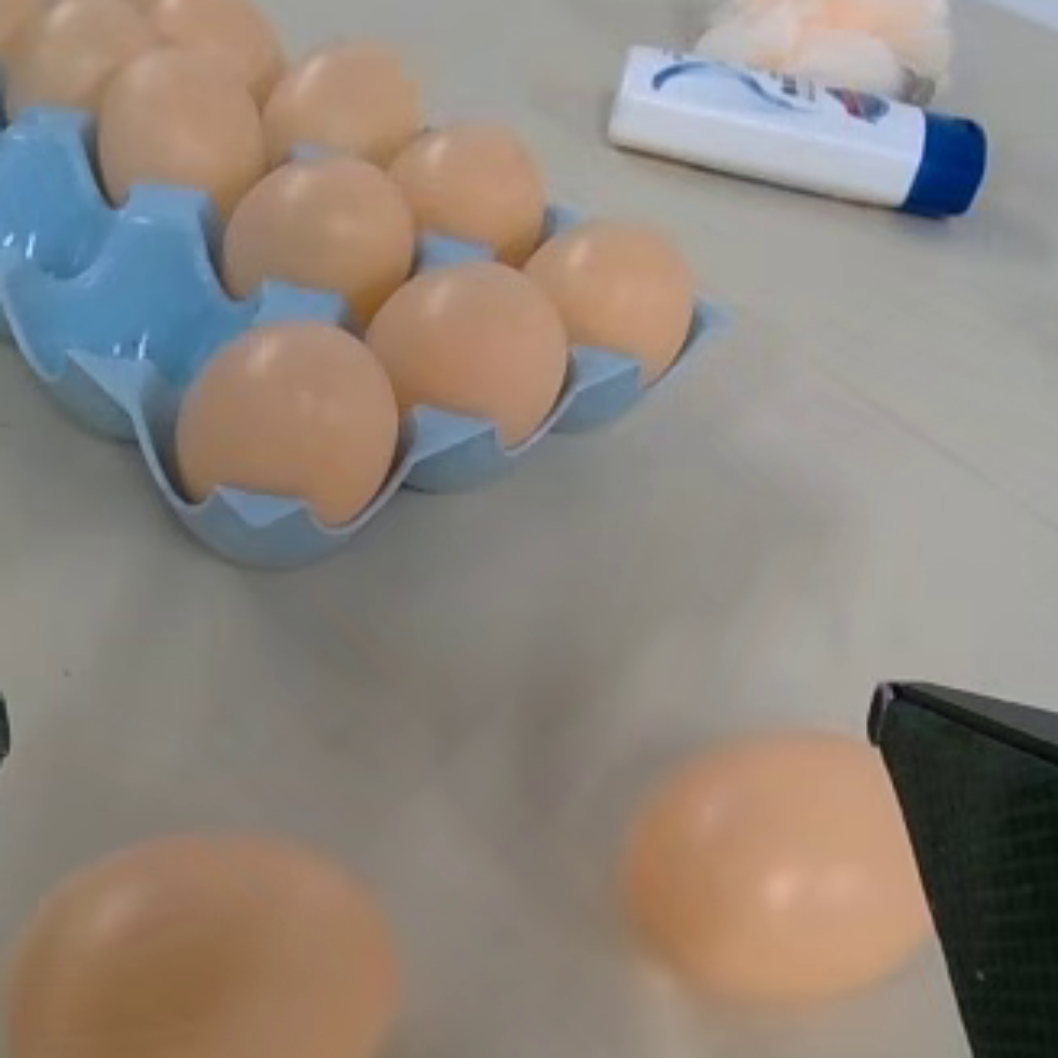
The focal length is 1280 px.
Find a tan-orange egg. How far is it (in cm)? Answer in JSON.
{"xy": [202, 988], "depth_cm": 15.4}
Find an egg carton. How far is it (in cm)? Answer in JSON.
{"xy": [111, 296], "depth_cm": 27.7}
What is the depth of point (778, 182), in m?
0.431
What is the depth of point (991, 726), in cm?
8.7
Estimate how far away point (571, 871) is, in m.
0.206
